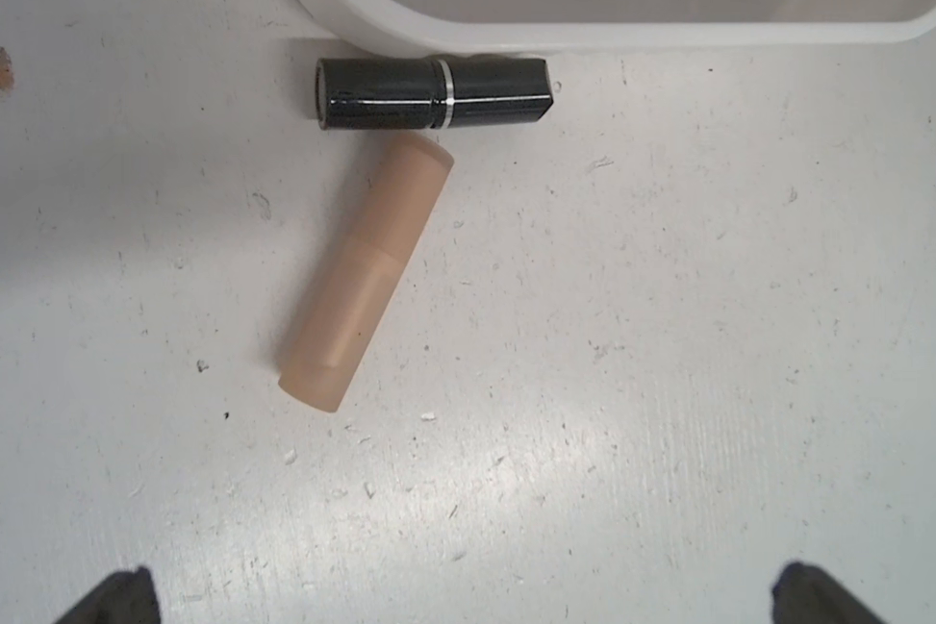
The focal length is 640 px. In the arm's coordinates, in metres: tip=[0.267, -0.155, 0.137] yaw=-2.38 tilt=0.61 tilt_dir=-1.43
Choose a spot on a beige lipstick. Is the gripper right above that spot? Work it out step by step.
Beige lipstick: at (365, 269)
Going straight down, the gripper lands at: (298, 400)
Error right in the image: about 0.021 m
Error up in the image: about 0.037 m
Image right, in the arm's axes = (cos(yaw), sin(yaw)) = (cos(-2.38), sin(-2.38)) = (-0.724, -0.690)
Image up, in the arm's axes = (-sin(yaw), cos(yaw)) = (0.690, -0.724)
Move = error right * image right + error up * image up = 0.021 * (-0.724, -0.690) + 0.037 * (0.690, -0.724) = (0.010, -0.041) m
Target = tip + move = (0.267, -0.155) + (0.010, -0.041) = (0.277, -0.196) m
Length of the move = sqrt(0.010^2 + (-0.041)^2) = 0.042 m
Lined up (within 0.02 m)? 0.042 >= 0.02, so no
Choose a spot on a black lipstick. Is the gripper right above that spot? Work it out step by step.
Black lipstick: at (432, 91)
Going straight down, the gripper lands at: (298, 400)
Error right in the image: about 0.040 m
Error up in the image: about 0.089 m
Image right, in the arm's axes = (cos(yaw), sin(yaw)) = (cos(-2.38), sin(-2.38)) = (-0.724, -0.690)
Image up, in the arm's axes = (-sin(yaw), cos(yaw)) = (0.690, -0.724)
Move = error right * image right + error up * image up = 0.040 * (-0.724, -0.690) + 0.089 * (0.690, -0.724) = (0.032, -0.092) m
Target = tip + move = (0.267, -0.155) + (0.032, -0.092) = (0.299, -0.247) m
Length of the move = sqrt(0.032^2 + (-0.092)^2) = 0.097 m
Lined up (within 0.02 m)? 0.097 >= 0.02, so no
